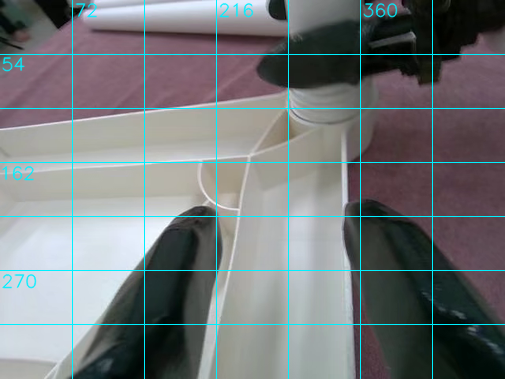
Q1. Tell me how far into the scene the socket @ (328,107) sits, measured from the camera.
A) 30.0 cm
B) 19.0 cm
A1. B) 19.0 cm

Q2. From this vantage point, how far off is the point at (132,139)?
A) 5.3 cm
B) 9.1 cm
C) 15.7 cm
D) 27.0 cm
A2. D) 27.0 cm

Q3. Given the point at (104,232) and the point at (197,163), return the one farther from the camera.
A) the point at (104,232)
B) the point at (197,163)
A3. A) the point at (104,232)

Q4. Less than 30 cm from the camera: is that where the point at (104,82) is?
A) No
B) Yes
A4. A) No

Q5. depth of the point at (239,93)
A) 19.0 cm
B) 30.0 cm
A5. B) 30.0 cm

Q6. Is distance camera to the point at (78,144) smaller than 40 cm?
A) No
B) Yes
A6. B) Yes

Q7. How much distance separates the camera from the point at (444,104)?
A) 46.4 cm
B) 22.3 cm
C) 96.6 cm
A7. B) 22.3 cm

